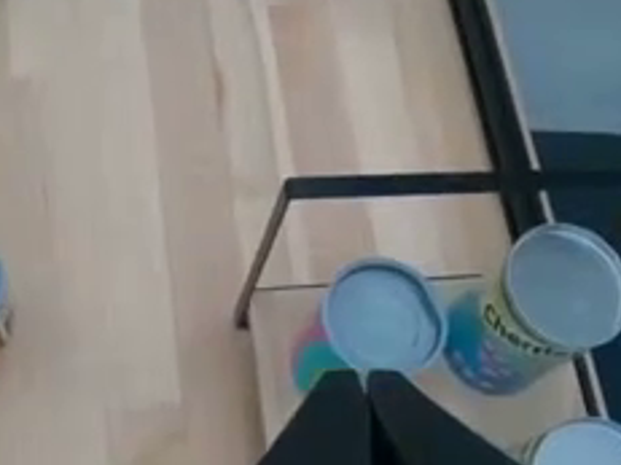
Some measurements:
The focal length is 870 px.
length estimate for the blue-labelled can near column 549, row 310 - 11.3 cm.
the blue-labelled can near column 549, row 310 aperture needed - 5.9 cm.
